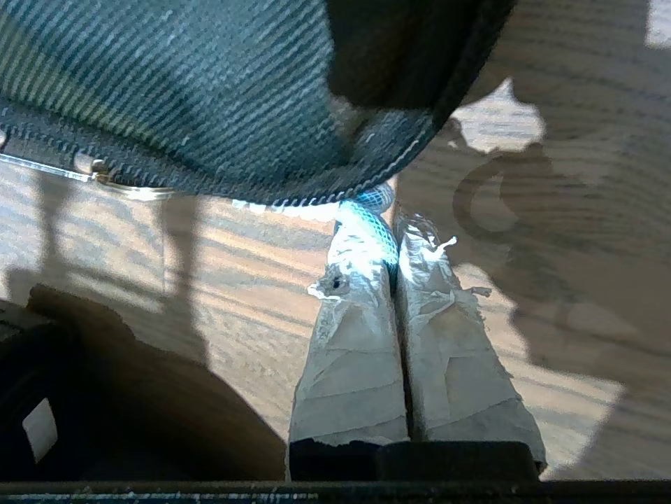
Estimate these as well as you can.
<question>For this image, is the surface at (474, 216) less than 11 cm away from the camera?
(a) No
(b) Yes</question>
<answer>a</answer>
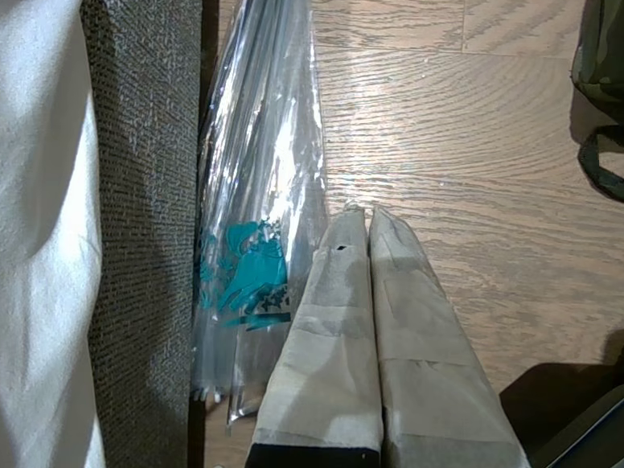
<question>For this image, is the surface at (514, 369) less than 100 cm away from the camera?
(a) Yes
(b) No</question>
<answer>a</answer>
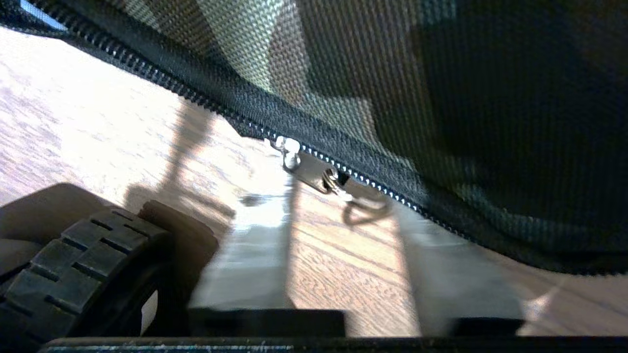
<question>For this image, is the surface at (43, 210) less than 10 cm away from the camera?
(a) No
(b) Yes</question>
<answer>a</answer>
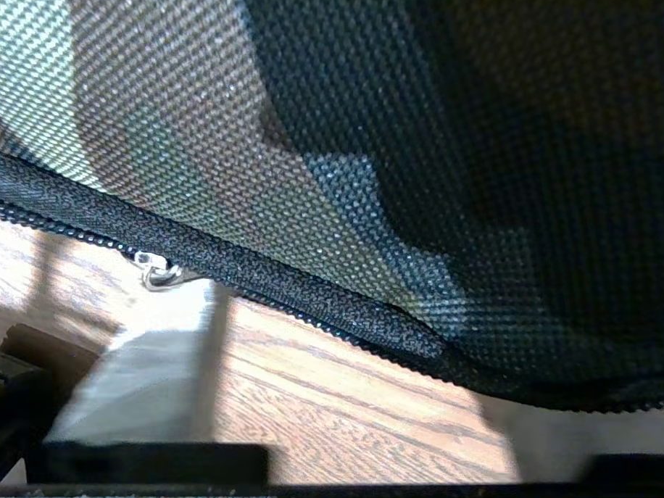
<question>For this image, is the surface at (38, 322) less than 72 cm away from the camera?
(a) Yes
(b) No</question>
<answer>a</answer>
